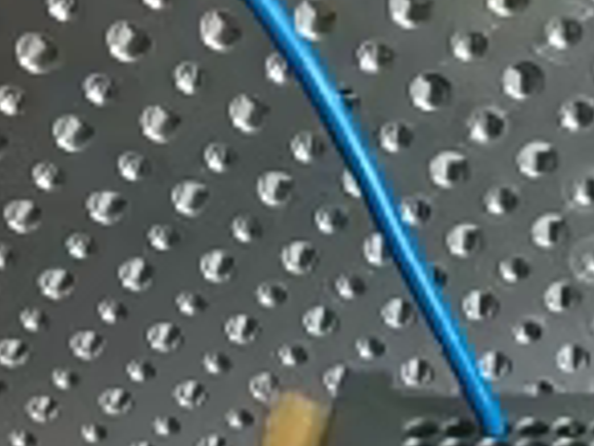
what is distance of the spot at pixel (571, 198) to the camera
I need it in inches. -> The depth is 10.7 in.
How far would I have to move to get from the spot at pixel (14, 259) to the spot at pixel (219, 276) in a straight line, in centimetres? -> About 4.8 cm, straight-line.
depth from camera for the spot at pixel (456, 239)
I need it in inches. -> Close to 11.3 in.
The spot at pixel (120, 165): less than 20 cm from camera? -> No
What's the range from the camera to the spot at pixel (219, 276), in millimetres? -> I'd estimate 305 mm.
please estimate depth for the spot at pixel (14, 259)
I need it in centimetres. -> I'd estimate 31.2 cm.
